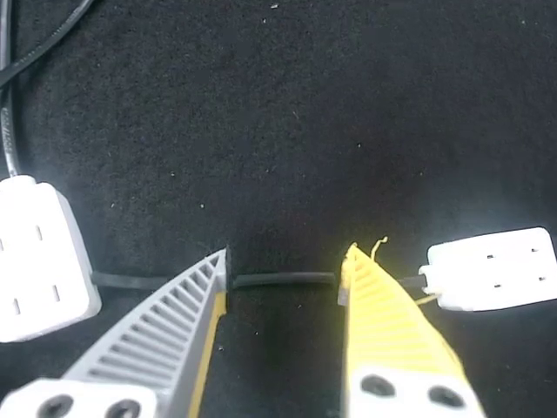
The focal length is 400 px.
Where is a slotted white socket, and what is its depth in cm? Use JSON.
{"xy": [493, 269], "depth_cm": 16.3}
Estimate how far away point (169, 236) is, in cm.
16.8
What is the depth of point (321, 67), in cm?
20.6
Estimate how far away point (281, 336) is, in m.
0.162
